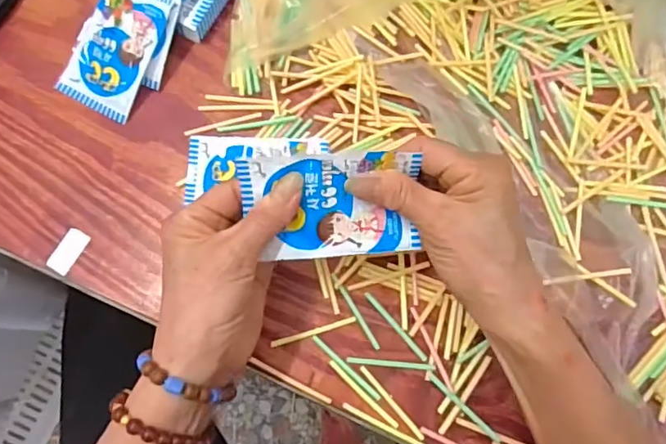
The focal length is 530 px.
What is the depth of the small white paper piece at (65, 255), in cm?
39.0
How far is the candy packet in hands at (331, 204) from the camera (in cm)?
31.0
